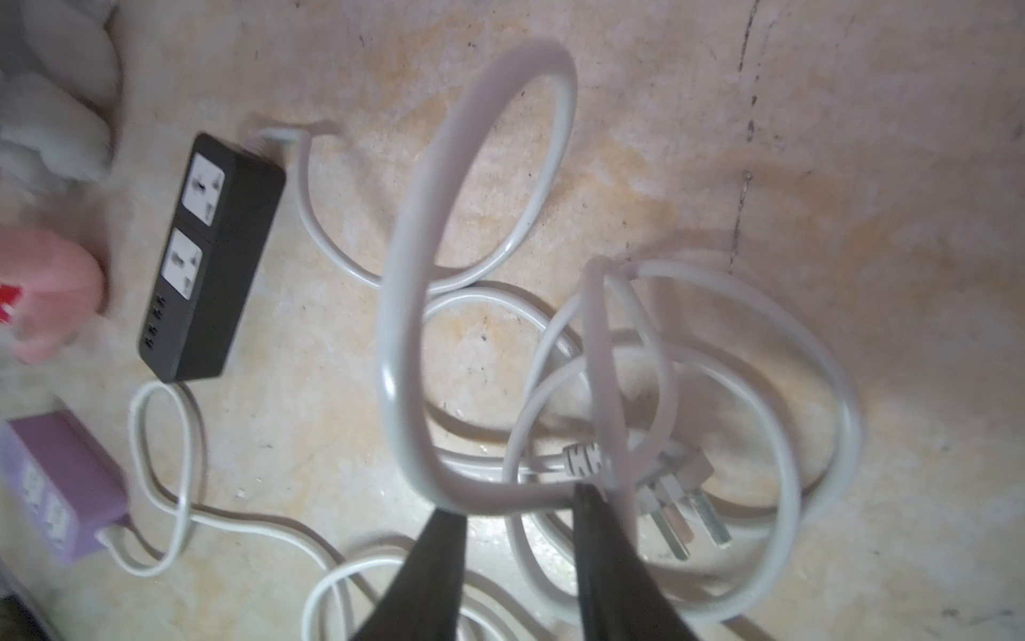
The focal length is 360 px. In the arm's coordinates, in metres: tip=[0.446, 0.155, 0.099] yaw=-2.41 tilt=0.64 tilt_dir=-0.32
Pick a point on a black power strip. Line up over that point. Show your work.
Black power strip: pixel (233, 185)
Going straight down, the gripper lands at: (570, 454)
Gap right in the picture ≈ -0.211 m
Gap up in the picture ≈ 0.137 m
Picture right, in the arm's axes = (cos(yaw), sin(yaw)) = (cos(-2.41), sin(-2.41)) = (-0.744, -0.668)
Picture up, in the arm's axes = (-sin(yaw), cos(yaw)) = (0.668, -0.744)
Move = gap right × picture right + gap up × picture up = -0.211 × (-0.744, -0.668) + 0.137 × (0.668, -0.744) = (0.248, 0.039) m
Goal = tip + move = (0.446, 0.155) + (0.248, 0.039) = (0.694, 0.194) m
Distance to move = √(0.248² + 0.039²) = 0.251 m
Lined up before the move (within 0.02 m)? 0.251 ≥ 0.02, so no
